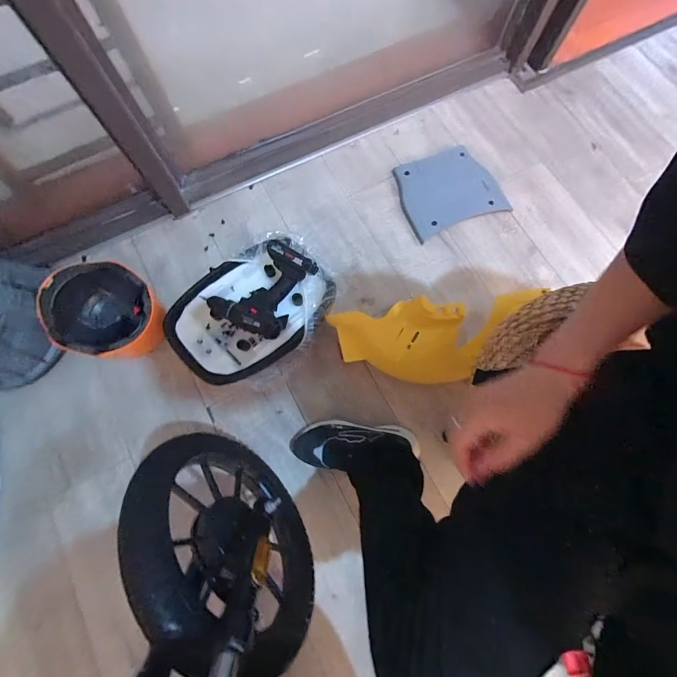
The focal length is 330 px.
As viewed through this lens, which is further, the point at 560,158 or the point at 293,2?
the point at 293,2

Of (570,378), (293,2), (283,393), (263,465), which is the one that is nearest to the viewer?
(570,378)

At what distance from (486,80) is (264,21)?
1.10 metres

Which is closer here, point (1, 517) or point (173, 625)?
point (173, 625)

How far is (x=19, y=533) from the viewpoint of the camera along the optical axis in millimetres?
740

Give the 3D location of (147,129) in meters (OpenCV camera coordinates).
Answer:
(-0.428, -0.469, 0.743)

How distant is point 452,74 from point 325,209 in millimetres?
641

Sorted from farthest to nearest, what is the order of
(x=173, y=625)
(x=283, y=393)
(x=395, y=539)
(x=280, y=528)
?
(x=283, y=393), (x=280, y=528), (x=395, y=539), (x=173, y=625)

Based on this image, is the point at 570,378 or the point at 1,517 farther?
the point at 1,517

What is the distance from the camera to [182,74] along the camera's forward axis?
5.317ft

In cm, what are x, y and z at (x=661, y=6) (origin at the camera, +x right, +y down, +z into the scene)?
(128.9, -132.6, 132.7)

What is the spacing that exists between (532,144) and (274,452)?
1.22 metres

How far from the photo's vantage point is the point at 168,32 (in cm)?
142.4

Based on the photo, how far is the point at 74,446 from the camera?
0.79 m

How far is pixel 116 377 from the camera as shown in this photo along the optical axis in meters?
0.83

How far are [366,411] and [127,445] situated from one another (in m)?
0.56

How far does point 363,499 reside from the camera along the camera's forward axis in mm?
612

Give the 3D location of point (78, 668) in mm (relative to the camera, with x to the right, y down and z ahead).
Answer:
(-504, 641, 645)

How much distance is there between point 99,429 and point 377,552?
0.69 metres

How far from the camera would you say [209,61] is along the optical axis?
1609 millimetres

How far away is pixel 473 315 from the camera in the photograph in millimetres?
879

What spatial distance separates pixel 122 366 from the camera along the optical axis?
83.7 cm

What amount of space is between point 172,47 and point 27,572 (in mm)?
1974
